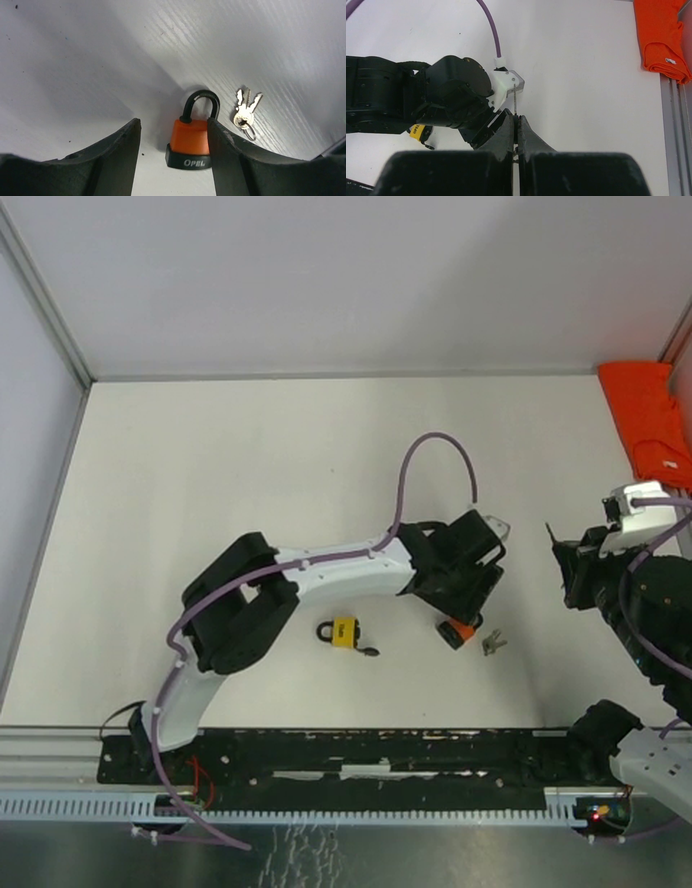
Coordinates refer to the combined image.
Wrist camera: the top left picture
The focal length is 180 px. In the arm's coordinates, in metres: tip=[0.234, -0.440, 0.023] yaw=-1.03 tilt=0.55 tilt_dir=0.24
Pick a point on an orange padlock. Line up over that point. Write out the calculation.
Orange padlock: at (190, 138)
Going straight down, the gripper lands at: (173, 119)
Offset right in the image ≈ 0.013 m
Offset up in the image ≈ -0.014 m
Image right, in the arm's axes = (cos(yaw), sin(yaw)) = (cos(-1.03), sin(-1.03)) = (0.515, -0.857)
Image up, in the arm's axes = (-sin(yaw), cos(yaw)) = (0.857, 0.515)
Move = offset right · image right + offset up · image up = 0.013 · (0.515, -0.857) + (-0.014) · (0.857, 0.515) = (-0.005, -0.018) m
Goal = tip + move = (0.234, -0.440) + (-0.005, -0.018) = (0.229, -0.458) m
Distance to move = √((-0.005)² + (-0.018)²) = 0.019 m
Lined up to begin with (within 0.02 m)? 0.019 < 0.02, so yes
